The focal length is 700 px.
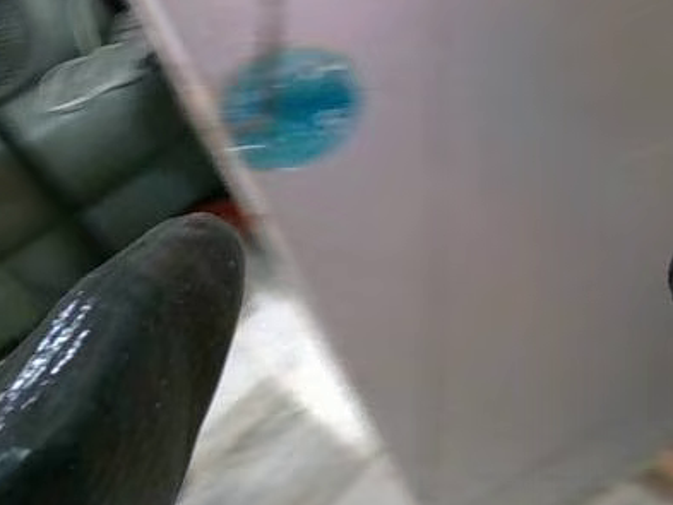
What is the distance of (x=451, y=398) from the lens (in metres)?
0.522

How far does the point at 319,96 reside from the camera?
37.2 centimetres

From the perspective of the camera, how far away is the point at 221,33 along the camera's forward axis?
0.341 metres

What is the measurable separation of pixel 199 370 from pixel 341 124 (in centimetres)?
30.7

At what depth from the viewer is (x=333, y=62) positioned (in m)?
0.364

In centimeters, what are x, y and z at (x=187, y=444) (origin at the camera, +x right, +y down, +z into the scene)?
(-1.8, 2.3, 8.8)

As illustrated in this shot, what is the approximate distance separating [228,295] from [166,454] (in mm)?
24

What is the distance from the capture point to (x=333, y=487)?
104.2 centimetres

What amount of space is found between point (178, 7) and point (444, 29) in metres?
0.142

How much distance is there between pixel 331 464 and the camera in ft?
3.521

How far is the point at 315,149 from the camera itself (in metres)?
0.386

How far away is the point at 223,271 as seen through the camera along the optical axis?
3.77 inches

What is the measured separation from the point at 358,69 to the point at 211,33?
0.080 metres

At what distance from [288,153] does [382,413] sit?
21.9 cm

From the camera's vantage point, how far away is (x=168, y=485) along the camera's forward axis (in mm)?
83

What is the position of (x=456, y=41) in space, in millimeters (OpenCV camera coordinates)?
(68, -119, 382)

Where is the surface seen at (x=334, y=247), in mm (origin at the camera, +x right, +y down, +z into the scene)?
(0, -3, 421)
